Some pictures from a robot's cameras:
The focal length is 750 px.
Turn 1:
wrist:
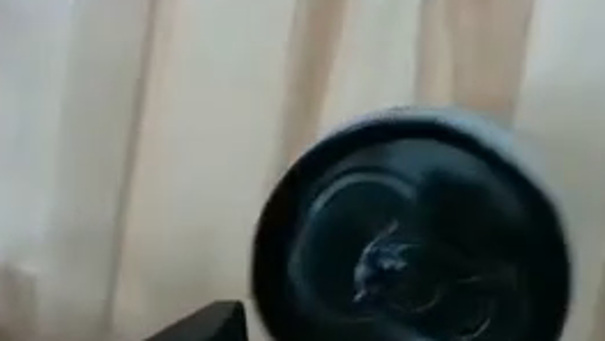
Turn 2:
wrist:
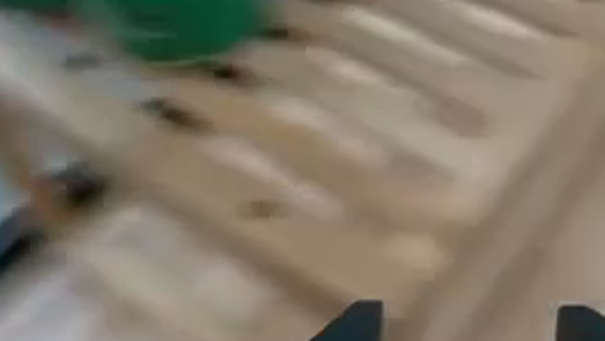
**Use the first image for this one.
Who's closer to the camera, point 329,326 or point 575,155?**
Point 329,326, I think.

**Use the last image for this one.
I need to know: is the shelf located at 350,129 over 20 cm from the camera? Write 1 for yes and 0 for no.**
1

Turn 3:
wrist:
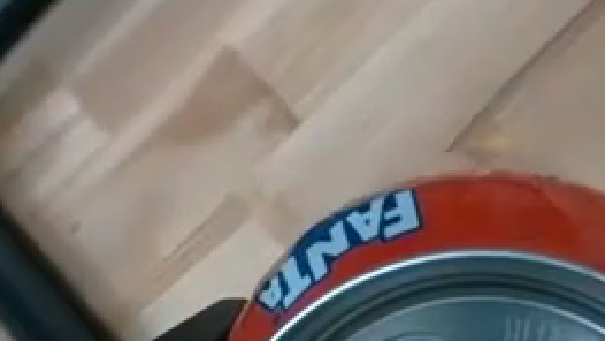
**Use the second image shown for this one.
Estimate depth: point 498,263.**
Maybe 40.0 cm.

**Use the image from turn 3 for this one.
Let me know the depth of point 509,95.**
That's 23.9 cm.

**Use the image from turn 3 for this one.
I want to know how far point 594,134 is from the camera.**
23.0 cm.

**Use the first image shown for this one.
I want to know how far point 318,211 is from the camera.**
Its depth is about 12.0 cm.

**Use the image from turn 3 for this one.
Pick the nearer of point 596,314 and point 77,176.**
Point 596,314, it seems.

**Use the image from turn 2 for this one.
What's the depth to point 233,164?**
24.1 cm, roughly.

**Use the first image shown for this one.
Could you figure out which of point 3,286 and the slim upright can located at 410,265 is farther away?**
Point 3,286 is the more distant one.

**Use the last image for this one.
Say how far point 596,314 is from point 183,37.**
About 22.2 cm.

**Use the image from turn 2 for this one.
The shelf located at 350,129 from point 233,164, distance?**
Around 4.0 cm, point to point.

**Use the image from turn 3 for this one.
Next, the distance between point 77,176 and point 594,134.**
Roughly 18.0 cm.

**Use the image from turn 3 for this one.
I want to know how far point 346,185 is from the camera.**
25.2 cm from the camera.

